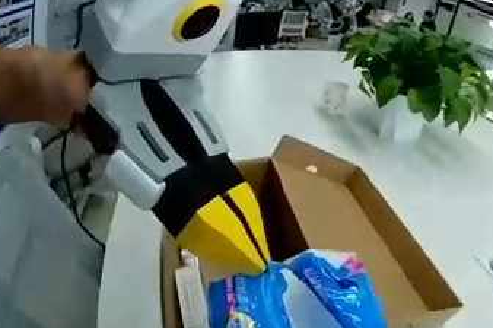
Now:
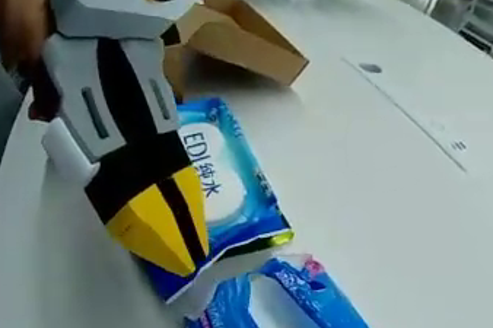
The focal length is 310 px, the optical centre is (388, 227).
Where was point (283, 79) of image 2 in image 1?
[438, 324]
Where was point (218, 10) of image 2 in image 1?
[332, 180]
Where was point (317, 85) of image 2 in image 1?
hidden
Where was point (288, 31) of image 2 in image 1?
[409, 208]
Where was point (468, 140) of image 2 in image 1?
out of view
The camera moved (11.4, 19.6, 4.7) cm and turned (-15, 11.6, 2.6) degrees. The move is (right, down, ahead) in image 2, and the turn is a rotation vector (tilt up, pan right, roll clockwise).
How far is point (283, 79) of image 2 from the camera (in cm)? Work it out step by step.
In image 1: (438, 324)
Lens distortion: too large to triangulate
Depth: about 32.5 cm
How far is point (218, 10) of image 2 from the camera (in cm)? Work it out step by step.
In image 1: (332, 180)
Lens distortion: too large to triangulate
Depth: about 39.3 cm
